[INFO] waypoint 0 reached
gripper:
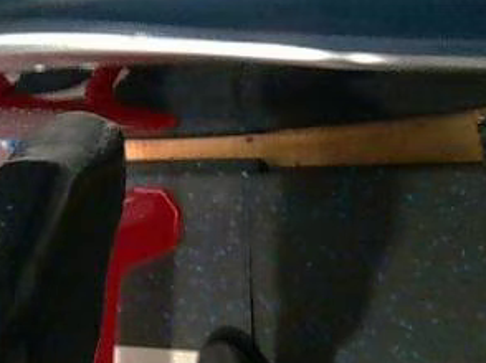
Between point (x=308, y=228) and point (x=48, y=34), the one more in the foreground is point (x=48, y=34).
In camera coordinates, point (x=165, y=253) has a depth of 76.6 cm.
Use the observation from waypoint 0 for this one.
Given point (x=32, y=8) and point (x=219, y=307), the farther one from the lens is point (x=219, y=307).
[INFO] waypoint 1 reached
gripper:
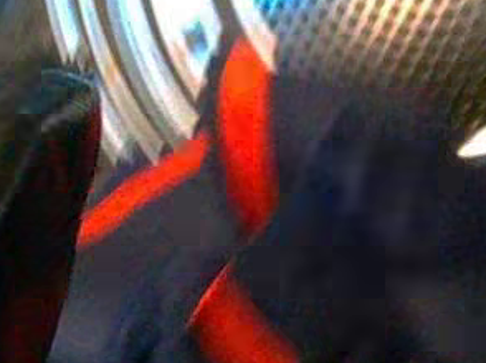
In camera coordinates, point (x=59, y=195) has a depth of 7.6 cm.
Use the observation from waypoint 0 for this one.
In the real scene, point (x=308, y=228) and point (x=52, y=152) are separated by 61.8 cm, point to point.
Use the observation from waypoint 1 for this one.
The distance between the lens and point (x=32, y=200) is 6.8 cm.
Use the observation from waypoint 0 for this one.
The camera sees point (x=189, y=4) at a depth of 16.4 cm.
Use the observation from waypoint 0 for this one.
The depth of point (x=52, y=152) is 7.8 cm.
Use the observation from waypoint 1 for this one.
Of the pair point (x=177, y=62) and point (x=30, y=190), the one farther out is point (x=177, y=62).
